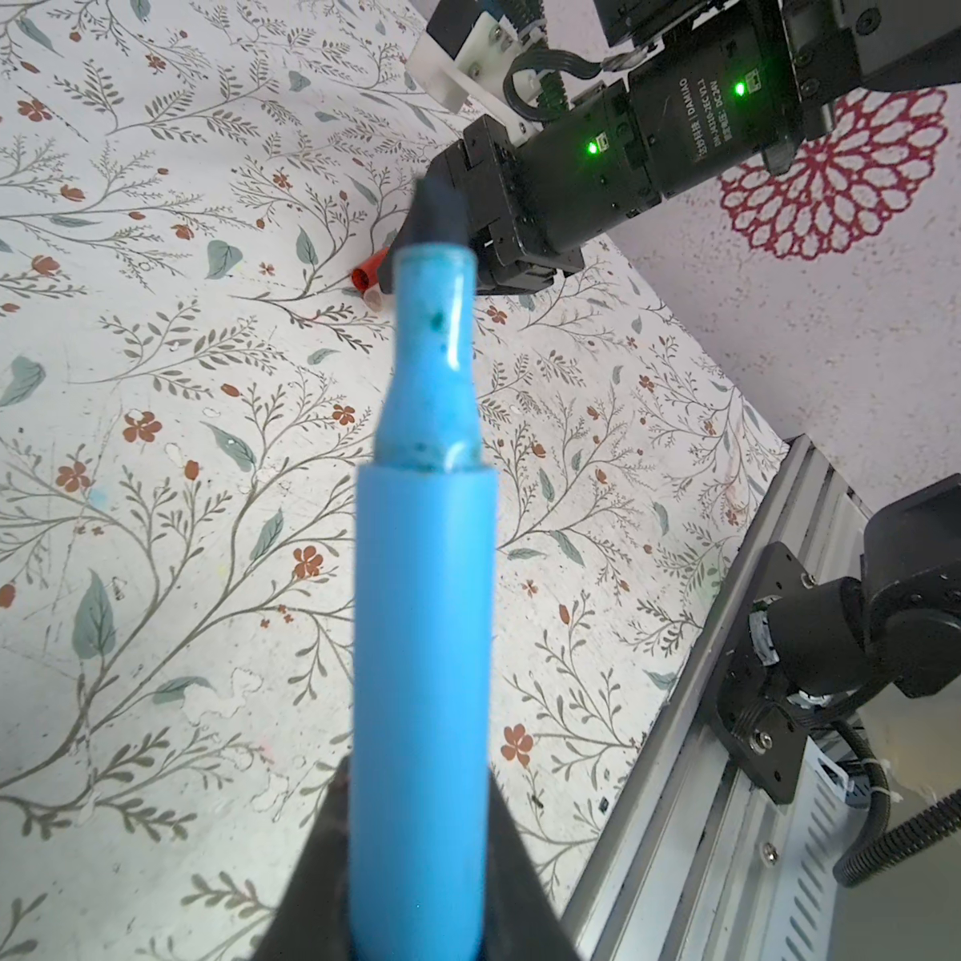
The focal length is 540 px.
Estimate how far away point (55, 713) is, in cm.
18.9
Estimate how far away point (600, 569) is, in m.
0.350
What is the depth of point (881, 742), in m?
0.397
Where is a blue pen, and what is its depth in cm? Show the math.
Location: (422, 878)
Opposite edges: (355, 569), (493, 572)
Size in pixels = √((493 − 355)² + (572 − 569)²) = 138 px
Real size ≈ 1.4 cm
Distance = focal length × real size / size in pixels = 540 × 1.4 / 138 = 5.5 cm
